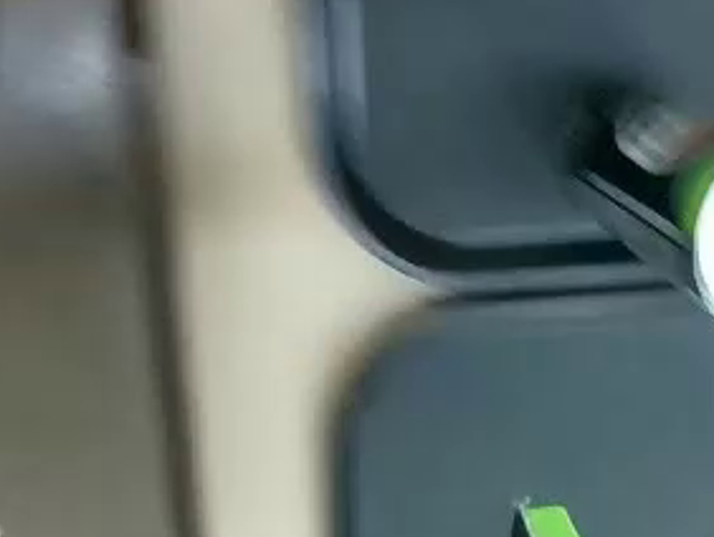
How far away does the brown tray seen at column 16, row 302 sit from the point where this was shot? about 32.8 centimetres
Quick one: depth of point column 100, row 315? about 33.4 centimetres
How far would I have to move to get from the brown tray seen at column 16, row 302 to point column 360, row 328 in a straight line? about 13.3 centimetres
